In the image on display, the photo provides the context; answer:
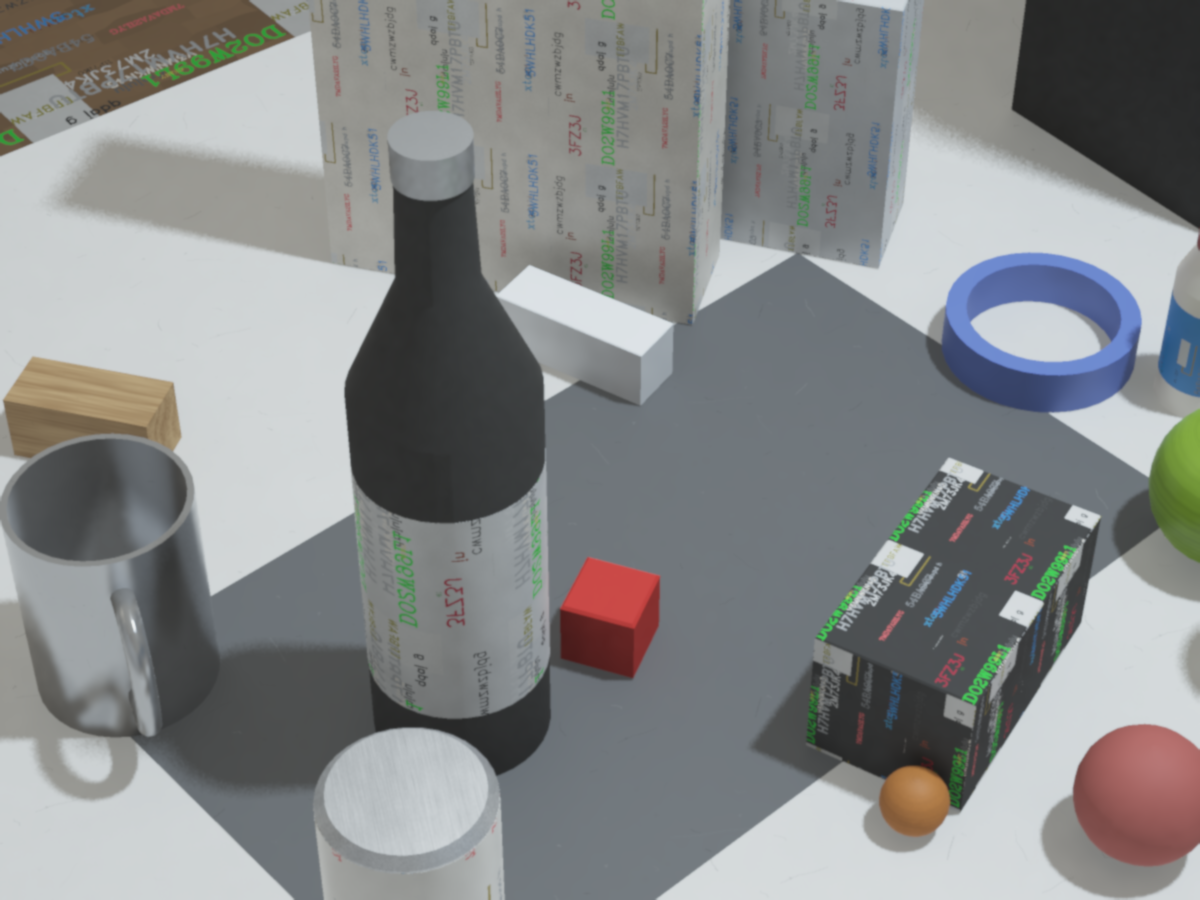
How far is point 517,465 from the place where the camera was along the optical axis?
94.4 cm

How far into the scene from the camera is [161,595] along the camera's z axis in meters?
1.02

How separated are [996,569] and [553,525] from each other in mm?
220

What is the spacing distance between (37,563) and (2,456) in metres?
0.21

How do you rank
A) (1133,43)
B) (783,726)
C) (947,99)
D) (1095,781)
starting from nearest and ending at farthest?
(1095,781) < (783,726) < (1133,43) < (947,99)

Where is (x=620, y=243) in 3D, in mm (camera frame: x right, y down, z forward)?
(10, -103, 1247)

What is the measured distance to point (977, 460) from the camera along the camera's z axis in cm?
119.5

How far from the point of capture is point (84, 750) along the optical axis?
3.482 feet

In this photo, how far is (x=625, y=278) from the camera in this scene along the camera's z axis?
126.1 centimetres

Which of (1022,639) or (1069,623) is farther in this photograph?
(1069,623)

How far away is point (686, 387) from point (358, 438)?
1.061ft

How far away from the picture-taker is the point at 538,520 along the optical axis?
978 mm

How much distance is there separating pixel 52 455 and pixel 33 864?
0.554 feet

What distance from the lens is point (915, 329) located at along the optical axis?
4.158 feet

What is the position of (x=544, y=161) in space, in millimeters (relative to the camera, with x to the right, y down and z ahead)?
(-27, -141, 1226)

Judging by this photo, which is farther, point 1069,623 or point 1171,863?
point 1069,623

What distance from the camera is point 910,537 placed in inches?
41.74

